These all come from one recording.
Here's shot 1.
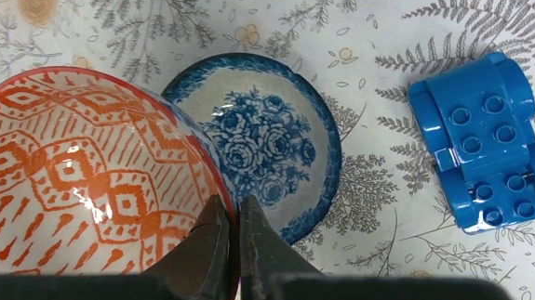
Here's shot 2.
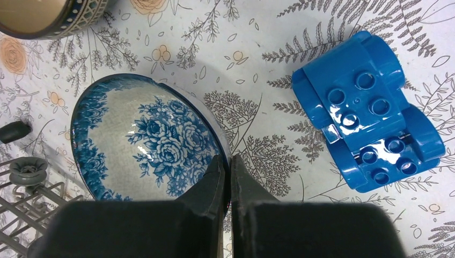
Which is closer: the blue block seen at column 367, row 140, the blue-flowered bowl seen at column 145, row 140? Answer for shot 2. the blue block
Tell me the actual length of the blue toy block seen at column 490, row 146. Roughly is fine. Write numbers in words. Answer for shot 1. nine centimetres
